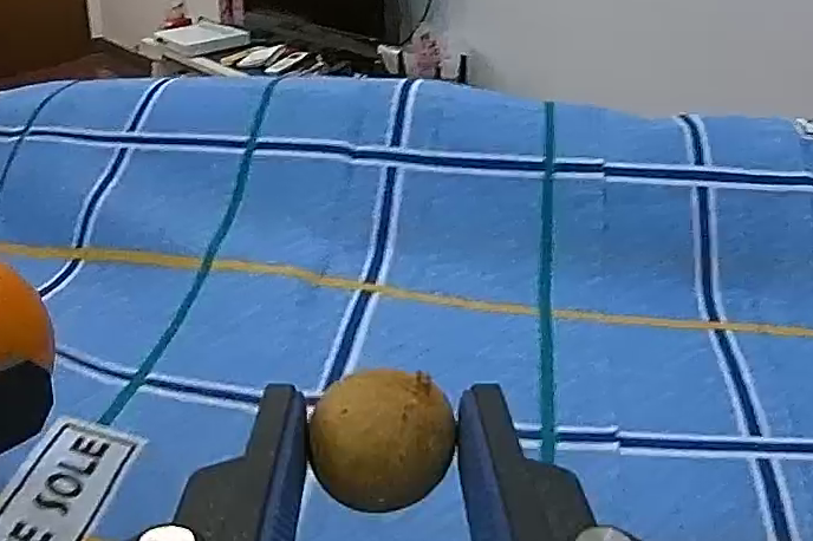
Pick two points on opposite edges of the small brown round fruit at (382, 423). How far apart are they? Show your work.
Actual size: about 2.4 cm
Endpoints: (382, 369), (382, 513)
Size in the image = 513 - 369 = 144 px
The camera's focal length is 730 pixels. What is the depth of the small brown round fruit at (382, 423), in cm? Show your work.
Depth = focal length * actual size / size in the image = 730 * 2.4 / 144 = 12.2 cm
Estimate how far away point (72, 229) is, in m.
0.36
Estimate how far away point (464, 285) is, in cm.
32.1
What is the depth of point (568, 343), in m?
0.28
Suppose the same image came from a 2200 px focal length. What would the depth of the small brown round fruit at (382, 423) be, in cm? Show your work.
Depth = focal length * actual size / size in the image = 2200 * 2.4 / 144 = 36.7 cm
